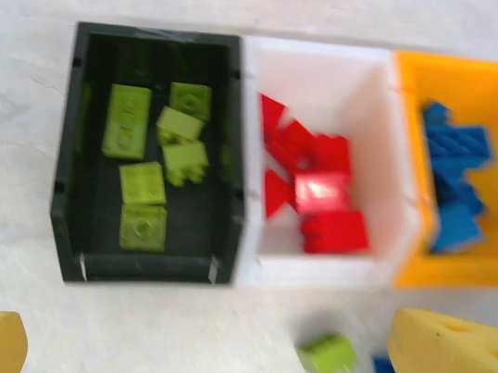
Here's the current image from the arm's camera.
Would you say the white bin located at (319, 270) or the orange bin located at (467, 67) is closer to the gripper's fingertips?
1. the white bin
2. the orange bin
1

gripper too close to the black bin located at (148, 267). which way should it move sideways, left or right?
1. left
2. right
2

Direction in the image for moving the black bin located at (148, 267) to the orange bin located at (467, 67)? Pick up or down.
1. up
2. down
1

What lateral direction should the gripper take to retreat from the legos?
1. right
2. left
1

